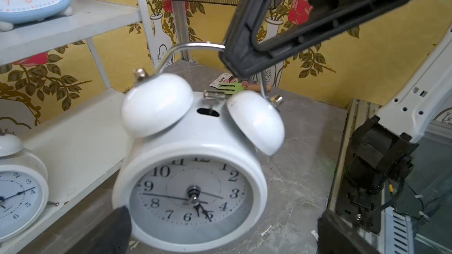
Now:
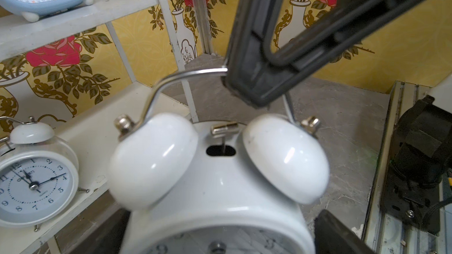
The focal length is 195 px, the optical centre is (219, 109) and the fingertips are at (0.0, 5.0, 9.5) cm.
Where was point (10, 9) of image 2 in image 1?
out of view
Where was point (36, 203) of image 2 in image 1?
out of view
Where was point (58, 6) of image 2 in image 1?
[35, 16]
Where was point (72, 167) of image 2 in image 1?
[42, 180]
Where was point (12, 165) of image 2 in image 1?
out of view
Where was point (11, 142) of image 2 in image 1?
out of view
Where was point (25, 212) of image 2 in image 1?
out of view
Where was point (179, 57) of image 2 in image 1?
[156, 61]
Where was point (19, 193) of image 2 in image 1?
out of view
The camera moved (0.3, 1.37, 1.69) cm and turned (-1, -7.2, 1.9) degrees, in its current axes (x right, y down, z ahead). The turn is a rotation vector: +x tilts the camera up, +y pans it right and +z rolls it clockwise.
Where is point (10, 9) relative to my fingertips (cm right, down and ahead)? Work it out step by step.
Match in image 1: out of view, so can't triangulate
Estimated depth ≈ 18.5 cm
Right of the camera ≈ -19.9 cm
Down from the camera ≈ -8.9 cm
From the fingertips = (right, down, depth) - fingertips = (-19.9, -8.9, 18.5) - (0.0, 5.0, 9.5) = (-19.9, -13.9, 9.0) cm
Is that point where the fingertips would close? no
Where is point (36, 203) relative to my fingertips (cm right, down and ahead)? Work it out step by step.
Match in image 1: out of view, so can't triangulate
Estimated depth ≈ 20.4 cm
Right of the camera ≈ -19.2 cm
Down from the camera ≈ 9.2 cm
From the fingertips = (right, down, depth) - fingertips = (-19.2, 9.2, 20.4) - (0.0, 5.0, 9.5) = (-19.2, 4.2, 10.9) cm
Is that point where the fingertips would close? no
